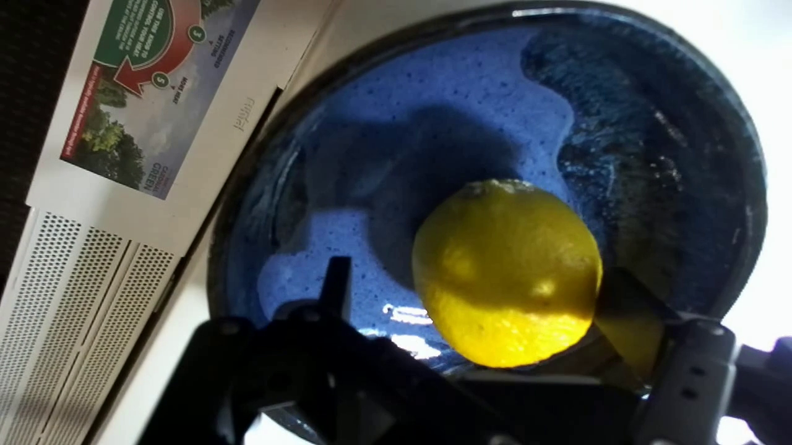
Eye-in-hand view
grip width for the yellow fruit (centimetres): 6.3
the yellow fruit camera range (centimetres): 14.8
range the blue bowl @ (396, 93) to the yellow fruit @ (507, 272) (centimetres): 7.1
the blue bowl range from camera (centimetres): 15.4
